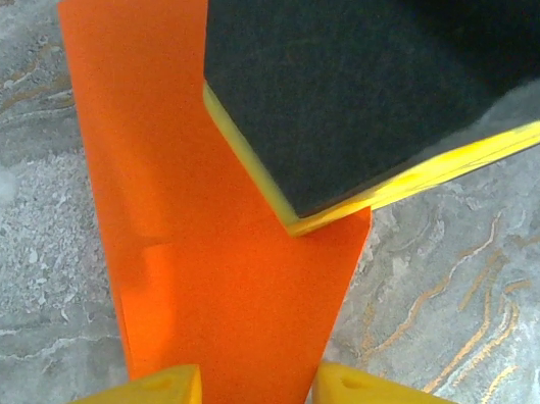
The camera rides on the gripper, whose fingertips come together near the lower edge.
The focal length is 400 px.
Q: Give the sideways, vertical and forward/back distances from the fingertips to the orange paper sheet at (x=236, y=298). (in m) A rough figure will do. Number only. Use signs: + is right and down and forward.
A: -0.01, -0.01, 0.03
